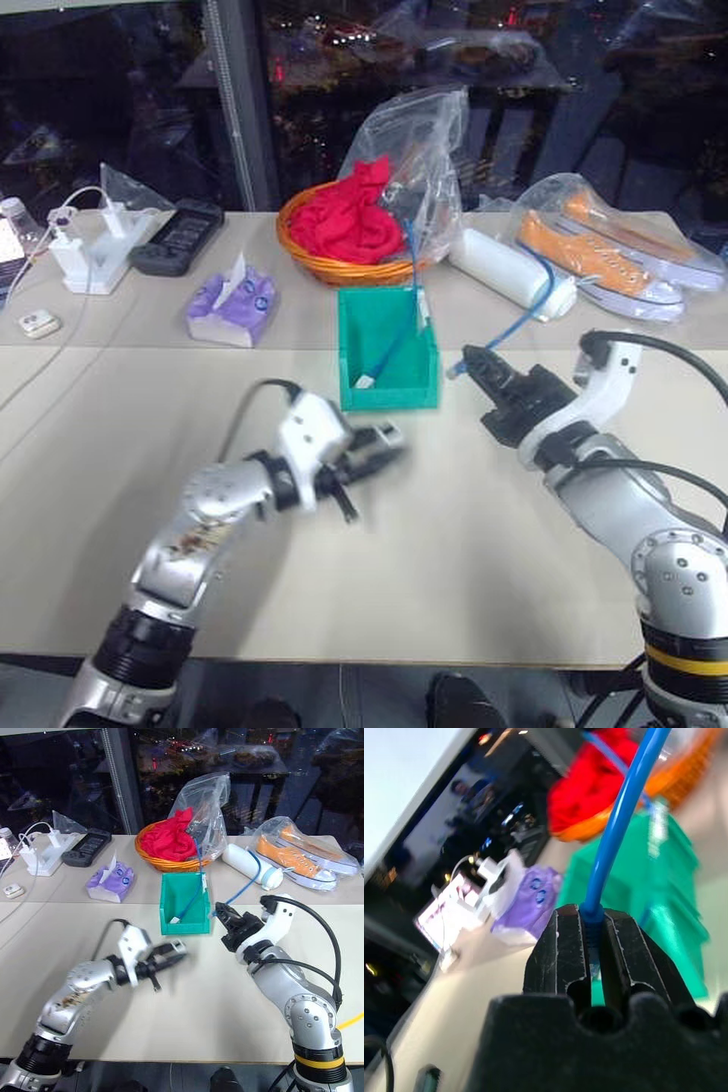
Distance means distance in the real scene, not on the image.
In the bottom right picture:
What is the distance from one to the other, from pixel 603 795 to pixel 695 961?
0.809 ft

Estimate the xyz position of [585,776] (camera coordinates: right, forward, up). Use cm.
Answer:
(5.4, 40.7, 18.3)

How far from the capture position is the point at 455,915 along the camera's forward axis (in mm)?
679

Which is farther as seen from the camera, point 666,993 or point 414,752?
point 414,752

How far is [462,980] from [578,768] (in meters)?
0.425

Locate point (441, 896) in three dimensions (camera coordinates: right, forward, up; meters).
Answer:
(-0.317, 0.942, 0.043)

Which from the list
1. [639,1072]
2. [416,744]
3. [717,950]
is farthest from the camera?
[416,744]

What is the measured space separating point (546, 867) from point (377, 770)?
684mm

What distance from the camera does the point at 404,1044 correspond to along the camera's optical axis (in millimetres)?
611

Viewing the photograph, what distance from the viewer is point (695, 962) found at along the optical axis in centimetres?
19.8

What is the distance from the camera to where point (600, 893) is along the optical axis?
0.085 meters

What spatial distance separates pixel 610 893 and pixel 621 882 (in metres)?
0.016

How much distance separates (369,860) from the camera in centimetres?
106.9

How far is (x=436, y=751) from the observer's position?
0.803 meters

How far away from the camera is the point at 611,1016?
6.2 cm

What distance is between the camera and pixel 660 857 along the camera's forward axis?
0.729 ft

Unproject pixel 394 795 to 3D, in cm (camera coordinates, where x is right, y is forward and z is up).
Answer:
(-43.8, 89.8, 33.2)

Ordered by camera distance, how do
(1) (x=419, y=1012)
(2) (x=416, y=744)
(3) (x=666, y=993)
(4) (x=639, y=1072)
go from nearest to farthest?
(4) (x=639, y=1072), (3) (x=666, y=993), (1) (x=419, y=1012), (2) (x=416, y=744)

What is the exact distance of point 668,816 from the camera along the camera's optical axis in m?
0.260

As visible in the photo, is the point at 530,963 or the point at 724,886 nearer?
the point at 530,963

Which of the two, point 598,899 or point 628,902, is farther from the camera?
point 628,902

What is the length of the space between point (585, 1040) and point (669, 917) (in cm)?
15.5

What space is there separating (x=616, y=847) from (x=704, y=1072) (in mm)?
54
